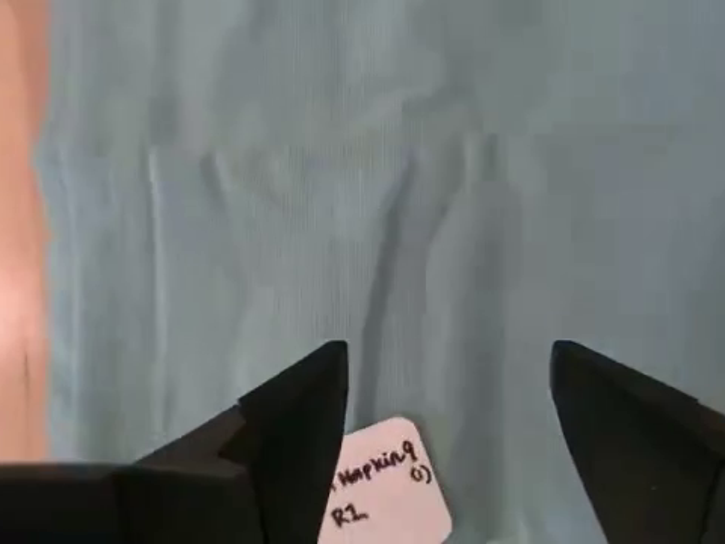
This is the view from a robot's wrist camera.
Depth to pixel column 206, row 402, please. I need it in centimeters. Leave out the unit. 14.8
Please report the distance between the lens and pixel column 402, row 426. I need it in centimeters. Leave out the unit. 13.8
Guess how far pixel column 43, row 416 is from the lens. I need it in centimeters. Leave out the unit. 15.6
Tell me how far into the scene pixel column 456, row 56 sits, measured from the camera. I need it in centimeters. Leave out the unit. 13.8
